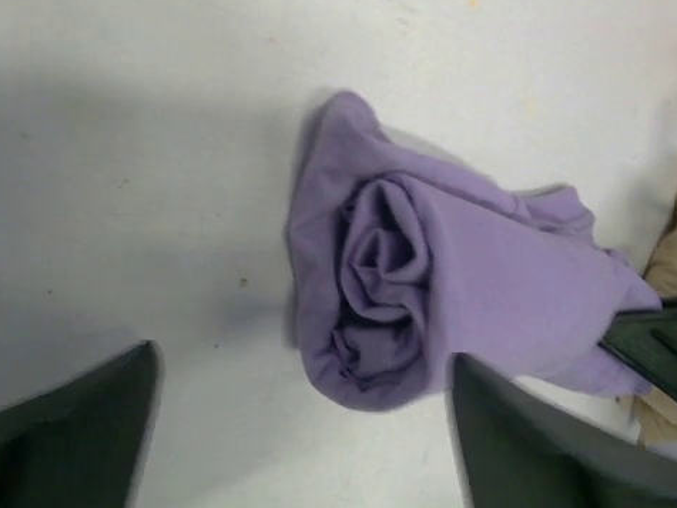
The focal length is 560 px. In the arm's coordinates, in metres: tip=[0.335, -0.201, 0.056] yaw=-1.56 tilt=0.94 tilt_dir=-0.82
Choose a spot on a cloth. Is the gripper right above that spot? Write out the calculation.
Cloth: at (422, 263)
Where the gripper would land: (206, 318)
Error right in the picture ≈ 0.050 m
Error up in the picture ≈ 0.018 m
Picture right, in the arm's axes = (cos(yaw), sin(yaw)) = (cos(-1.56), sin(-1.56)) = (0.011, -1.000)
Picture up, in the arm's axes = (-sin(yaw), cos(yaw)) = (1.000, 0.011)
Move = error right · picture right + error up · picture up = 0.050 · (0.011, -1.000) + 0.018 · (1.000, 0.011) = (0.019, -0.050) m
Target = tip + move = (0.335, -0.201) + (0.019, -0.050) = (0.354, -0.251) m
Length of the move = √(0.019² + (-0.050)²) = 0.053 m
Lined up (within 0.02 m)? 0.053 ≥ 0.02, so no
